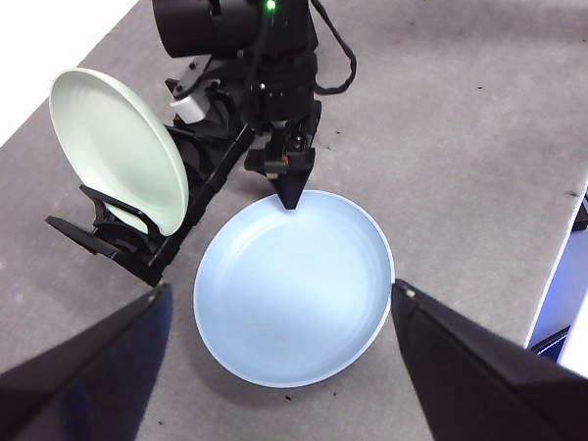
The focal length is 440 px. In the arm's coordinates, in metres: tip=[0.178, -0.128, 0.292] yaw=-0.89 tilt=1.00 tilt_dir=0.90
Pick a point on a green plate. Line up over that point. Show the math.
Green plate: pixel (119, 147)
Going straight down, the gripper lands at: (398, 434)
Offset right in the picture ≈ -0.248 m
Offset up in the picture ≈ 0.283 m
Picture right, in the arm's axes = (cos(yaw), sin(yaw)) = (cos(-0.89), sin(-0.89)) = (0.629, -0.777)
Picture up, in the arm's axes = (-sin(yaw), cos(yaw)) = (0.777, 0.629)
Move = offset right × picture right + offset up × picture up = -0.248 × (0.629, -0.777) + 0.283 × (0.777, 0.629) = (0.064, 0.371) m
Goal = tip + move = (0.178, -0.128) + (0.064, 0.371) = (0.242, 0.243) m
Distance to move = √(0.064² + 0.371²) = 0.376 m
Lined up to begin with (within 0.02 m)? 0.376 ≥ 0.02, so no
